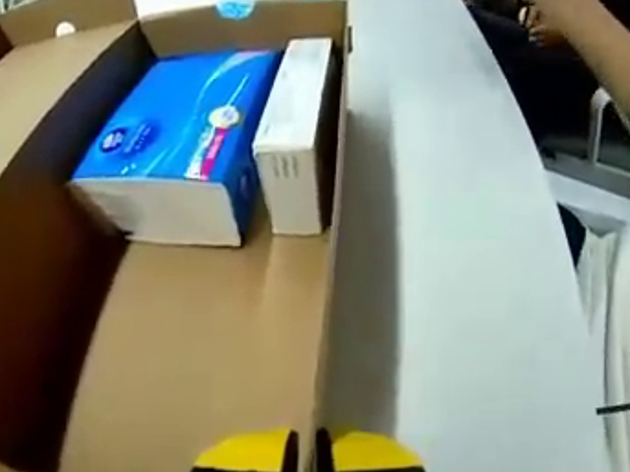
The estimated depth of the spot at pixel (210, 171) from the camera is 0.180 metres.
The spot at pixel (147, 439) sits 0.147 metres from the camera.
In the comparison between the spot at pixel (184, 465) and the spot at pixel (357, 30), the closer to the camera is the spot at pixel (184, 465).
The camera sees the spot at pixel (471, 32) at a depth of 0.424 metres.
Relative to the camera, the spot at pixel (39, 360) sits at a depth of 0.154 metres.
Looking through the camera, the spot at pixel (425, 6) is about 0.476 metres away.
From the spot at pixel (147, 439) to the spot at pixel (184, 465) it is 0.022 metres.
